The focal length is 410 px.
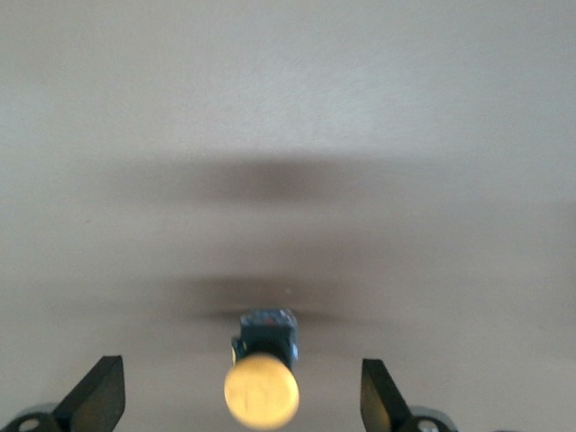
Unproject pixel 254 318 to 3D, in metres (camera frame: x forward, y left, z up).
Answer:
(0.264, 0.022, -0.067)

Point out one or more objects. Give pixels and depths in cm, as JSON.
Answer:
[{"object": "yellow button", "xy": [262, 390], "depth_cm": 20.6}]

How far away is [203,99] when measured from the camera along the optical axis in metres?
0.26

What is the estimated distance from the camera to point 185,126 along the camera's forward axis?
0.26 meters

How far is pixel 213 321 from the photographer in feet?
0.92

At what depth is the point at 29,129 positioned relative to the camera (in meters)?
0.26

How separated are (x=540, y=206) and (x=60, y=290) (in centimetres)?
33.1

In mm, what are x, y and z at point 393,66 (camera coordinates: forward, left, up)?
(253, -65, 92)

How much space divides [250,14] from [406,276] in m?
0.20

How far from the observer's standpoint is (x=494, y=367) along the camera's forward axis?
0.28 m

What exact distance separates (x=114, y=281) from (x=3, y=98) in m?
0.14

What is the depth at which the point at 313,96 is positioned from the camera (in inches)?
10.09

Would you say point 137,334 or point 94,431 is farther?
point 137,334

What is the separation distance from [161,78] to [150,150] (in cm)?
4.6

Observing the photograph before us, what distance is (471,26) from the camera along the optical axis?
0.25 metres

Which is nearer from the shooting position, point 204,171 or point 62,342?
point 204,171

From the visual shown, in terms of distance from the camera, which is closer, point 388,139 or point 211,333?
point 388,139

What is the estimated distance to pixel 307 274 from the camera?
0.900 feet
